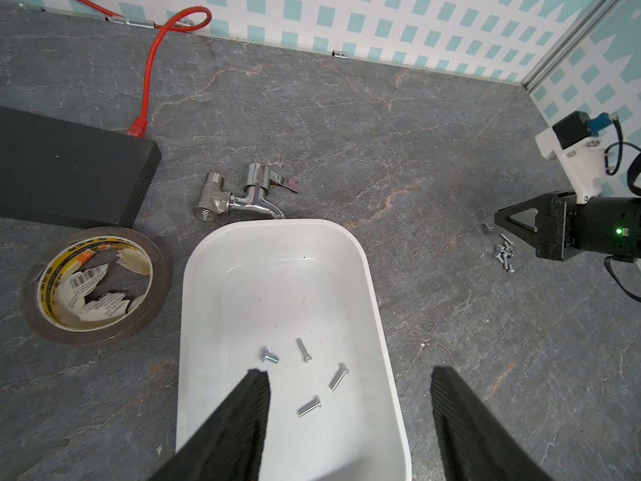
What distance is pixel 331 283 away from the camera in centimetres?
31.5

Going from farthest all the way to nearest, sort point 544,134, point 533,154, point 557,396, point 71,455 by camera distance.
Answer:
point 533,154
point 557,396
point 544,134
point 71,455

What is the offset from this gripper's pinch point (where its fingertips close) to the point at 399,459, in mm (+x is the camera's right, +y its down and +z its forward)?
(55, 116, 118)

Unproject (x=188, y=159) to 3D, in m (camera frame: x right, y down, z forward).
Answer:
(-0.160, -0.094, 0.346)

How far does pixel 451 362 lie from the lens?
31.2cm

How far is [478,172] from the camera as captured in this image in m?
0.464

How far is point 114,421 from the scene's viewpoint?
238mm

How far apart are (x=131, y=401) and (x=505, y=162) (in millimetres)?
641

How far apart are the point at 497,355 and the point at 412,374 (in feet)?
0.421

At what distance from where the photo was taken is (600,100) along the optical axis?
0.578m

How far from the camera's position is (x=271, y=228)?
0.878 ft

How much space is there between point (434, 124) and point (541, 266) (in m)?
0.300

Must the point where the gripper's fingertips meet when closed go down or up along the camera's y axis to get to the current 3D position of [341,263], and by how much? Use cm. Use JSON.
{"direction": "up", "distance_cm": 2.4}

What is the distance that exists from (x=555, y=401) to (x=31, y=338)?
554 millimetres

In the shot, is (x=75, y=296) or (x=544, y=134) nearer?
(x=75, y=296)

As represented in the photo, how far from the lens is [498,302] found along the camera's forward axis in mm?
362

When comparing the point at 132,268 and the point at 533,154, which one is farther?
the point at 533,154

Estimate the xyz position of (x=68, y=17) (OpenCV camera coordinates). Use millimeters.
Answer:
(-339, -283, 392)

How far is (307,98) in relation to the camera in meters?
0.437

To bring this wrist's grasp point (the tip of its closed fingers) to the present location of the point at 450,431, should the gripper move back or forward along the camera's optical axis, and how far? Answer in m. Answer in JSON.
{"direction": "back", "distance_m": 0.019}

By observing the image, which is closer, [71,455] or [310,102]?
[71,455]

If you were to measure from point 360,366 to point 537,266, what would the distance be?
348mm

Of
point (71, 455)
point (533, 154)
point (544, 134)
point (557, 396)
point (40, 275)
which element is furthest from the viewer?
point (533, 154)

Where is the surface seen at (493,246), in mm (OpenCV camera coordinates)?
(277, 9, 402)

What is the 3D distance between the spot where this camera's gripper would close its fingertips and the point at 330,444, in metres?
0.205

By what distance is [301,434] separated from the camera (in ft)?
0.835

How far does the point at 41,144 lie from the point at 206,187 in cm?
15.0
